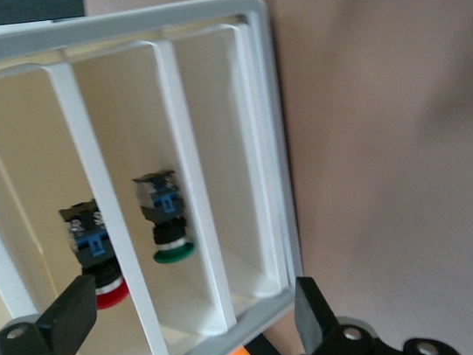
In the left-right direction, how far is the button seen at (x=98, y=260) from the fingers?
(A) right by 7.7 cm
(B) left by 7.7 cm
B
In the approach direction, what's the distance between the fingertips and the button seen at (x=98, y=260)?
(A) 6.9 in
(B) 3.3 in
B
